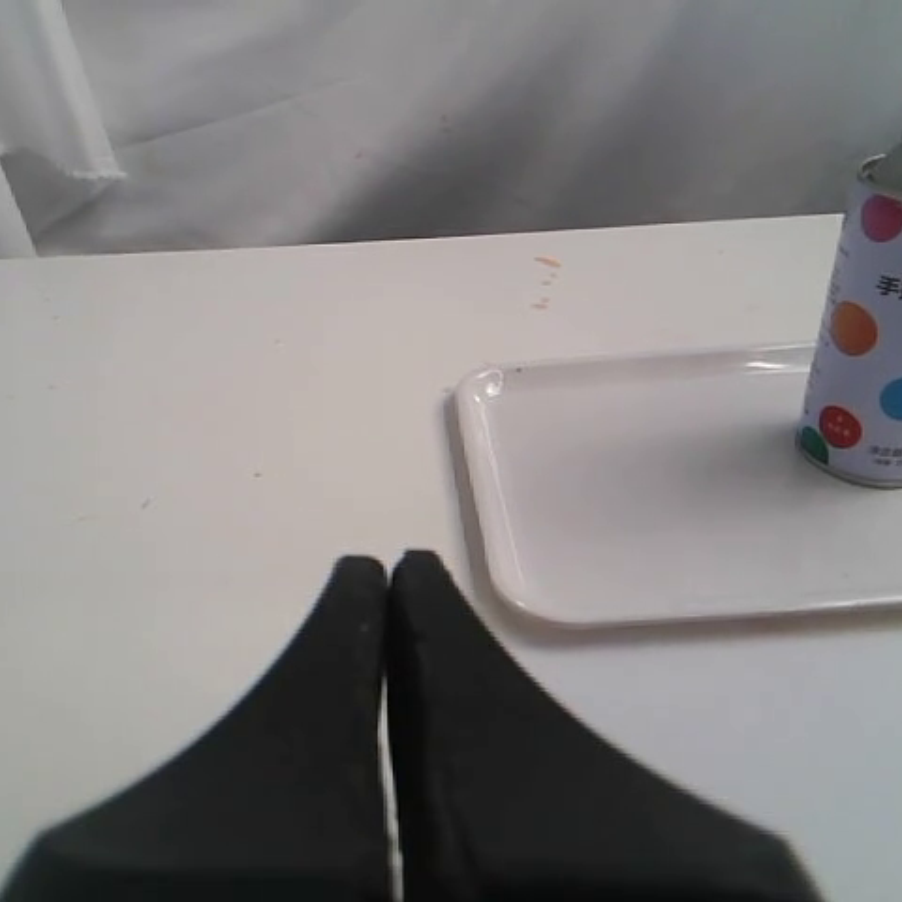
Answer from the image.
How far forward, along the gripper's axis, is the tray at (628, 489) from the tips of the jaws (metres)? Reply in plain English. The gripper's remaining advance to be level with the tray at (628, 489) is 0.287m.
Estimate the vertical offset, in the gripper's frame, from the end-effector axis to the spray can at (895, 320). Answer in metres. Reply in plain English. The up/down offset of the spray can at (895, 320) from the tool axis, in the gripper's frame, is 0.028m down.
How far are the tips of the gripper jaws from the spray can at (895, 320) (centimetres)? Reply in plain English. From the fingertips, the distance to the spray can at (895, 320) comes to 34.1cm.
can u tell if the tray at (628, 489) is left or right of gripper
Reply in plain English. Measured against the claw, the tray at (628, 489) lies right.
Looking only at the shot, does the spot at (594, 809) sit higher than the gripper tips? No.
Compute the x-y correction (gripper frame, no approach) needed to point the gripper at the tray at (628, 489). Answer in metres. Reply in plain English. The sideways and vertical offset from the gripper's axis to the tray at (628, 489) is 0.114m right and 0.113m down.
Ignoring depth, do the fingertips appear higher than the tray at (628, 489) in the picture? No.
